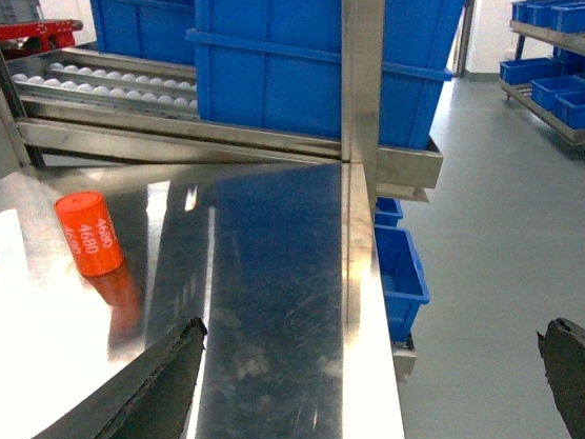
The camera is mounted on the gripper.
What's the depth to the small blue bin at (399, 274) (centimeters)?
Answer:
131.4 cm
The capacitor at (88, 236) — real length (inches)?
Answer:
3.7 in
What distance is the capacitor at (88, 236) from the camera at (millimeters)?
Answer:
443 mm
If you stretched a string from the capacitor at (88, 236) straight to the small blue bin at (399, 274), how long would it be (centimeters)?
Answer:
99.3 cm
